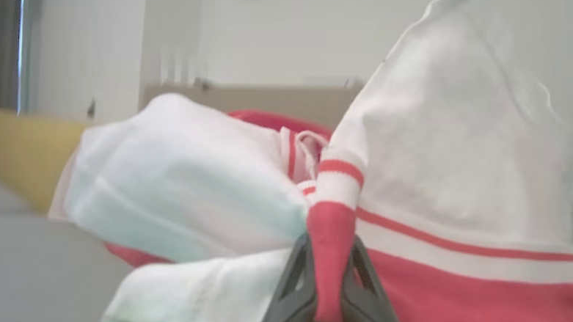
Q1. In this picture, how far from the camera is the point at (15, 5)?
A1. 3.00 meters

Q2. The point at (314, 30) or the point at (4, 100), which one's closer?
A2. The point at (314, 30)

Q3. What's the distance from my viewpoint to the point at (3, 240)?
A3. 0.94 meters

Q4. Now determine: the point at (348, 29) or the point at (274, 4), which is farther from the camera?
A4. The point at (274, 4)

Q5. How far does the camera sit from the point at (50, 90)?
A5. 2.55 meters

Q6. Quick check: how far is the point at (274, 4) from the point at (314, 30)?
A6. 0.25 meters

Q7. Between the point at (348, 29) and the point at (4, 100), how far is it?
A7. 2.87 meters

